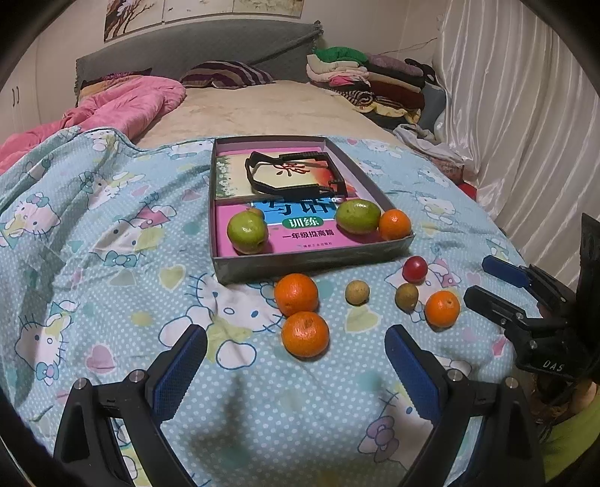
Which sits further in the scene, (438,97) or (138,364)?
(438,97)

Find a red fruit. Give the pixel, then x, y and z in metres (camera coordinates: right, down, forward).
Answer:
(414, 269), at (0.128, 0.008, 0.229)

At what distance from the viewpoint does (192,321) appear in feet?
0.567

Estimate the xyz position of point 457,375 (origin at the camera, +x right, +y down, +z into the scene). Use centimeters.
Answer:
(5.9, 4.2, 6.3)

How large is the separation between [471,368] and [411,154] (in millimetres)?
561

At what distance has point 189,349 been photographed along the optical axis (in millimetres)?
90

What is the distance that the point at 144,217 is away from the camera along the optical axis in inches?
9.20

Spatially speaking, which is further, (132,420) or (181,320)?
(181,320)

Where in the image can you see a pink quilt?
[123,109]

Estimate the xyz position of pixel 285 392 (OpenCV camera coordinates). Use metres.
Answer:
(-0.009, 0.095, 0.148)

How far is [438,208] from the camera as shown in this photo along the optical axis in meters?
0.349

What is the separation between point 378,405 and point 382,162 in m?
0.473

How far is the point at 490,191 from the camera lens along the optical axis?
40.41 inches

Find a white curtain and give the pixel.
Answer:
(525, 112)

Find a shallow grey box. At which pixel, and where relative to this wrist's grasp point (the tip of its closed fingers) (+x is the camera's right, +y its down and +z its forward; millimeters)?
(315, 260), offset (17, -36, 92)

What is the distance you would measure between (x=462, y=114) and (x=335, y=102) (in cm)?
108.6

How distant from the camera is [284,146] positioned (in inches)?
16.11

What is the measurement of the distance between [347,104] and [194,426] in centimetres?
167.1

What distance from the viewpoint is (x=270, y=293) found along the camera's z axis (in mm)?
213

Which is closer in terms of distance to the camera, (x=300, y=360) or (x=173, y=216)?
(x=300, y=360)

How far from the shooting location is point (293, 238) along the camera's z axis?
258 mm
